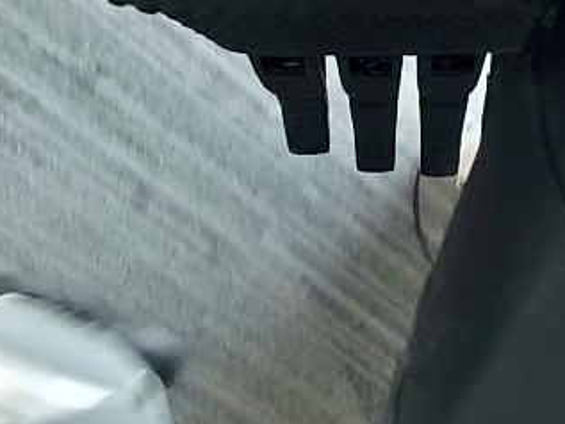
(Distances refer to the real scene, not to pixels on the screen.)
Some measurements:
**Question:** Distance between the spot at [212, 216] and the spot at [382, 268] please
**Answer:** around 208 mm

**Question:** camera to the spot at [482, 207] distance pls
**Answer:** around 71 mm

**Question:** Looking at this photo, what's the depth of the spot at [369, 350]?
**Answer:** around 650 mm

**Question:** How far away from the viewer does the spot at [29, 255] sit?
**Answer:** around 564 mm

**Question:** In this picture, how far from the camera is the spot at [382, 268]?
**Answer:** around 654 mm

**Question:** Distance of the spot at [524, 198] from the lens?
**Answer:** around 62 mm

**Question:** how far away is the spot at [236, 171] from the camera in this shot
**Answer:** around 609 mm

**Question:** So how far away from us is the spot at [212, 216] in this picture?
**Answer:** around 603 mm

